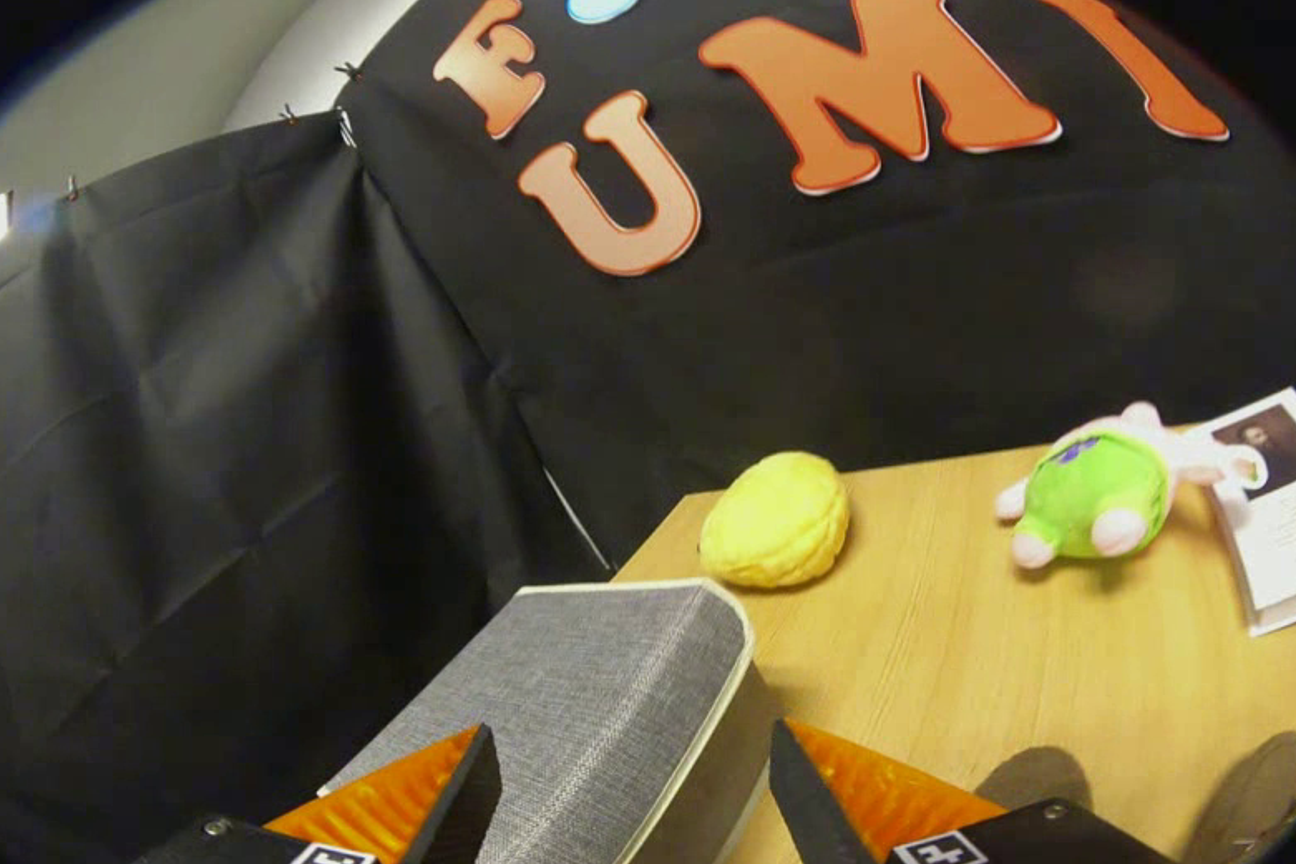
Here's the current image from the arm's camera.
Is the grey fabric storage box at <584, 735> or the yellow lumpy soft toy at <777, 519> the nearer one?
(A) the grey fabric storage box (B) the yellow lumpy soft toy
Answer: (A) the grey fabric storage box
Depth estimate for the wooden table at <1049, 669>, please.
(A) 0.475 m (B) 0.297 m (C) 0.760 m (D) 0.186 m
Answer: (B) 0.297 m
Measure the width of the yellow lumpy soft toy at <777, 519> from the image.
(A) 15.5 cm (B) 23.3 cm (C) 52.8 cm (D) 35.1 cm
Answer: (A) 15.5 cm
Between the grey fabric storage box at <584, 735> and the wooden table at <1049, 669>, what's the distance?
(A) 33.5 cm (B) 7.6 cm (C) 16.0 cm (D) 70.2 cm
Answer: (A) 33.5 cm
